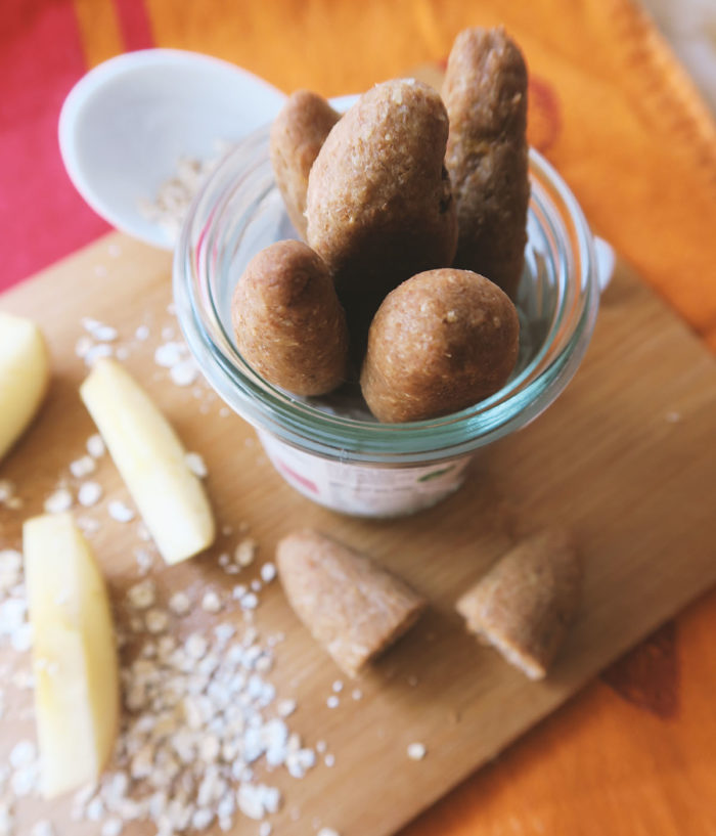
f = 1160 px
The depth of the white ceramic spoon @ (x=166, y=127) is 30cm.
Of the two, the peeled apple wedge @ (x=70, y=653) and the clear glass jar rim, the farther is the peeled apple wedge.
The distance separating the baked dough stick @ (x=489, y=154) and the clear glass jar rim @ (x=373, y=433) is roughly 5cm.
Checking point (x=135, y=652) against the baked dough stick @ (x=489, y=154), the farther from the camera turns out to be point (x=135, y=652).
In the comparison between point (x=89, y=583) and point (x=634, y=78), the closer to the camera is point (x=89, y=583).
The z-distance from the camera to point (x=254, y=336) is 19cm.
